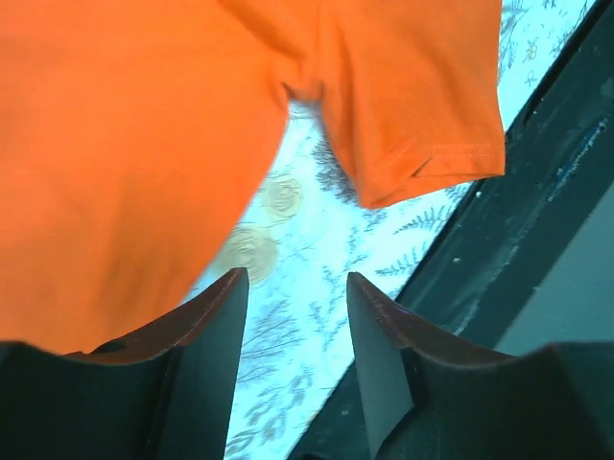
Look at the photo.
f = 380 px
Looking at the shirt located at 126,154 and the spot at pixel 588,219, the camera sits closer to the shirt located at 126,154.
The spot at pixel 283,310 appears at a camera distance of 24.1 cm.
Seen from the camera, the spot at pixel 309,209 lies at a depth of 22.7 cm.
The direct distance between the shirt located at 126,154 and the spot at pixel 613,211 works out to 39.6 cm.
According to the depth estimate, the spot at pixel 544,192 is 29.5 cm from the camera.
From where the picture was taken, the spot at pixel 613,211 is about 33.3 cm away.
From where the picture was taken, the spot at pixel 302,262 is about 23.6 cm away.
